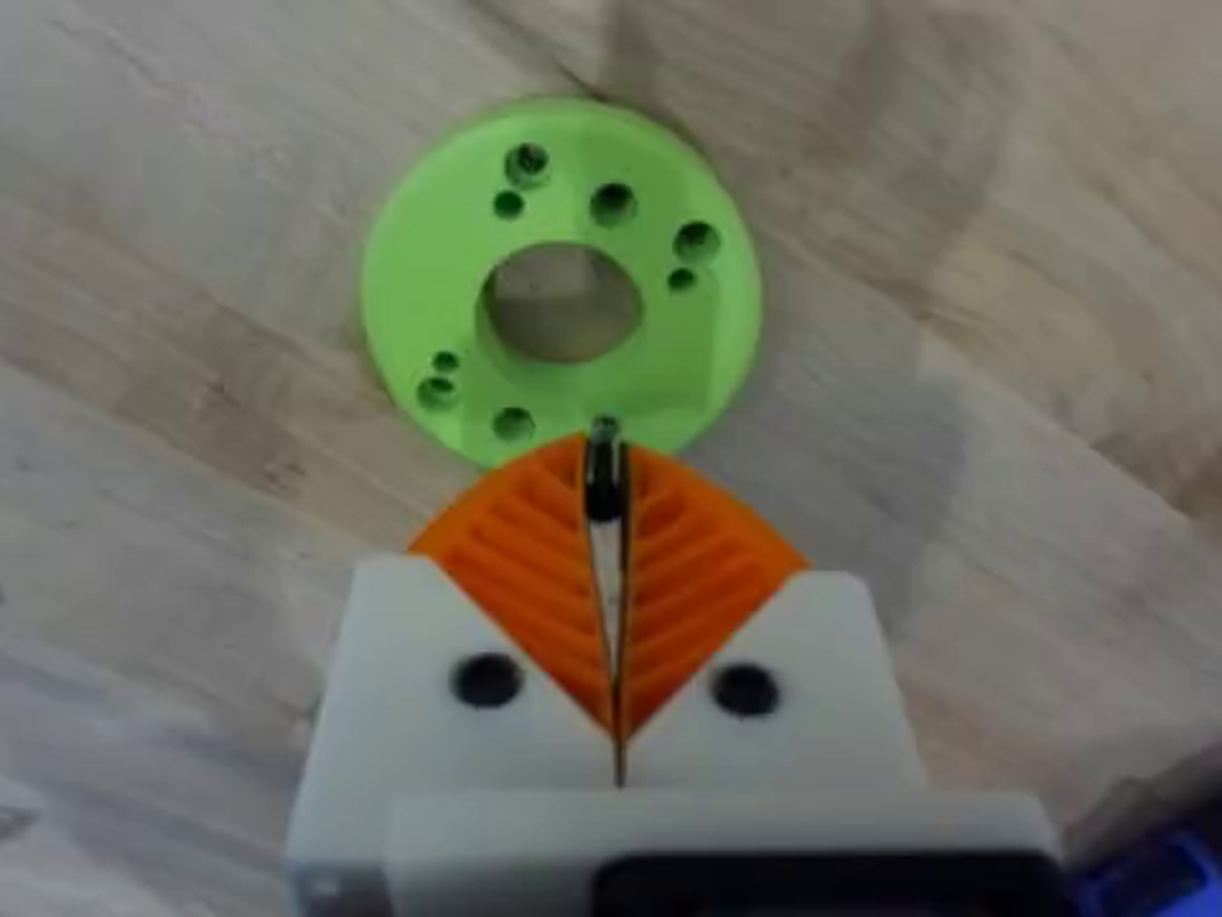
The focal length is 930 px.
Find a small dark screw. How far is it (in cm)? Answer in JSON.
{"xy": [602, 480], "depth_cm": 18.4}
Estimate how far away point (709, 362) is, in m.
0.212
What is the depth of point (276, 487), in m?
0.254
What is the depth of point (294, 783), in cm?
31.7
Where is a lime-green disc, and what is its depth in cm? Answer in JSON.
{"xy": [413, 268], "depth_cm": 20.0}
